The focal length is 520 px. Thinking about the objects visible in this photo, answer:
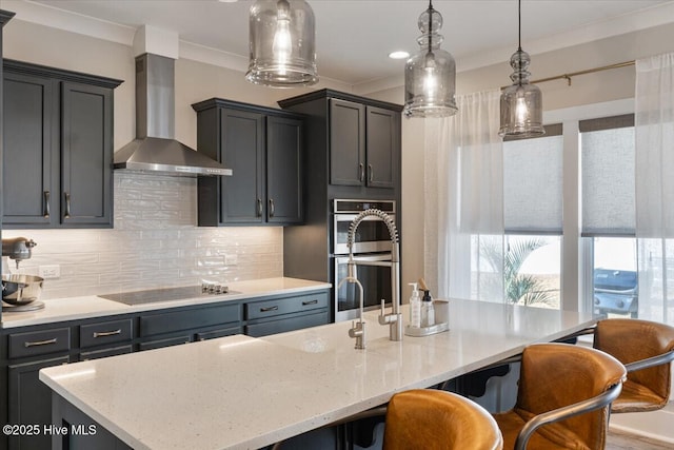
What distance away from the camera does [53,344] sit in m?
2.92

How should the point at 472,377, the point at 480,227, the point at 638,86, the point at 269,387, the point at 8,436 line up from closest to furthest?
the point at 269,387, the point at 472,377, the point at 8,436, the point at 638,86, the point at 480,227

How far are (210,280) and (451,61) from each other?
9.58 ft

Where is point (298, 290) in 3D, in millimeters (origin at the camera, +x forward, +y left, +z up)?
(4105, 303, -515)

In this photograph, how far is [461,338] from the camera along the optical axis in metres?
2.26

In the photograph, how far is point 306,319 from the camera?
13.8 feet

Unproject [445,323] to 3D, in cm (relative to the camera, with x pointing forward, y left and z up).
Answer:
(241, -51, -45)

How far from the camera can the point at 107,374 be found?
171 centimetres

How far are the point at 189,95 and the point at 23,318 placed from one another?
7.01 feet

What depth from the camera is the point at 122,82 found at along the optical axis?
3631 mm

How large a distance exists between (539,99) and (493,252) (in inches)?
74.5

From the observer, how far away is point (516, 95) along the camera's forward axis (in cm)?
255

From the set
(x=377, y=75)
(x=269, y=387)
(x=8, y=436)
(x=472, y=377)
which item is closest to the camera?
(x=269, y=387)

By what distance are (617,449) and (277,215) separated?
2966mm

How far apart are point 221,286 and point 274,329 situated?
1.70 ft

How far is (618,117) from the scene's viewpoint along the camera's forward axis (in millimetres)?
3781

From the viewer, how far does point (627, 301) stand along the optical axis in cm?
377

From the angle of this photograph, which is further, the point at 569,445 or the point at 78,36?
the point at 78,36

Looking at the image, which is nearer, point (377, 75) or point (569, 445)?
point (569, 445)

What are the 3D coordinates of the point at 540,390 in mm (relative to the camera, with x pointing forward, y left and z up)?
(1989, -779, -632)

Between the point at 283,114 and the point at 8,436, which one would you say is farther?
the point at 283,114

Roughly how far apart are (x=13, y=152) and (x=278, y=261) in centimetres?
234

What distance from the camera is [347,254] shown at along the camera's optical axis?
4.45m
